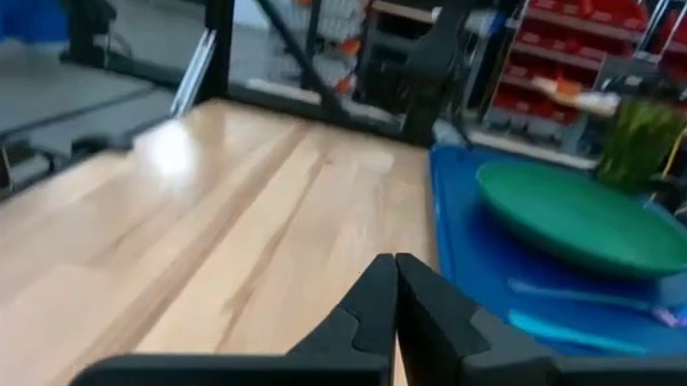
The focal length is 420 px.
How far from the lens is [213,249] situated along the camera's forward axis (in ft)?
1.143

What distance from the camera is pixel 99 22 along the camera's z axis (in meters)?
0.704

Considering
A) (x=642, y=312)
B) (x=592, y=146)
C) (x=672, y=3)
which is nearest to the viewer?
(x=642, y=312)

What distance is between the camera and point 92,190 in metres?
0.392

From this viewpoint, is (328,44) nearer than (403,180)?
No

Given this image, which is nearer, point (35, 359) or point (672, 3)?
point (35, 359)

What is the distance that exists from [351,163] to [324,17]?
2.243 meters

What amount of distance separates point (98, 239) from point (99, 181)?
0.101 metres

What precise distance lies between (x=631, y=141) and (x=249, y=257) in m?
0.528

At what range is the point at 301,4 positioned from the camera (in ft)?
8.615

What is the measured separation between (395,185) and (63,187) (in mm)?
362

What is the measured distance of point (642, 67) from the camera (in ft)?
7.694

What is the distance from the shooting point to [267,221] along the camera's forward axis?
404mm

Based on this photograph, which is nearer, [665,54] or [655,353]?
[655,353]

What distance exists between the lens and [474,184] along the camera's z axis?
0.592 metres

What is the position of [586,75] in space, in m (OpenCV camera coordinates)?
(2.035, -0.988, 3.432)

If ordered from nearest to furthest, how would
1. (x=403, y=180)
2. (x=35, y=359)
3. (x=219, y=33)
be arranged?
1. (x=35, y=359)
2. (x=403, y=180)
3. (x=219, y=33)

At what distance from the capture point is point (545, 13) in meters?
3.346

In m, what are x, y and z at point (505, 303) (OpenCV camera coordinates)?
(0.141, 0.096, 0.357)

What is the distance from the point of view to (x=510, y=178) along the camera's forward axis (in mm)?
566

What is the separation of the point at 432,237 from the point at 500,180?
177mm

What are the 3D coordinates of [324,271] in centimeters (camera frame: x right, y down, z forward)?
(-1.6, 6.6, 35.2)

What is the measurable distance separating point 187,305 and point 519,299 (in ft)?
0.913
